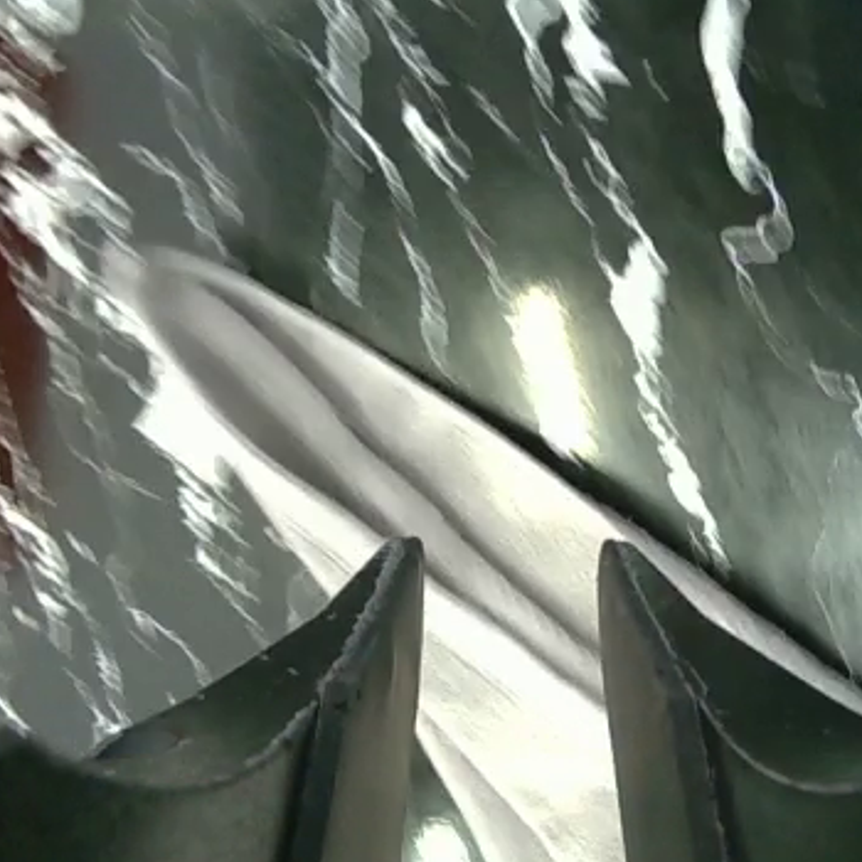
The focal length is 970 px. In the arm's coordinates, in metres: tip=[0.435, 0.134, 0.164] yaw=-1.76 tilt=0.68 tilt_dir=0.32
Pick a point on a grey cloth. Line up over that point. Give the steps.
Grey cloth: at (353, 454)
Going straight down, the gripper lands at: (703, 364)
Gap right in the image ~ -0.120 m
Gap up in the image ~ -0.040 m
Image right, in the arm's axes = (cos(yaw), sin(yaw)) = (cos(-1.76), sin(-1.76)) = (-0.188, -0.982)
Image up, in the arm's axes = (-sin(yaw), cos(yaw)) = (0.982, -0.188)
Move = gap right * image right + gap up * image up = -0.120 * (-0.188, -0.982) + (-0.040) * (0.982, -0.188) = (-0.017, 0.125) m
Goal = tip + move = (0.435, 0.134) + (-0.017, 0.125) = (0.418, 0.259) m
Distance to move = sqrt((-0.017)**2 + 0.125**2) = 0.126 m
Lined up already (within 0.02 m)? 0.126 >= 0.02, so no
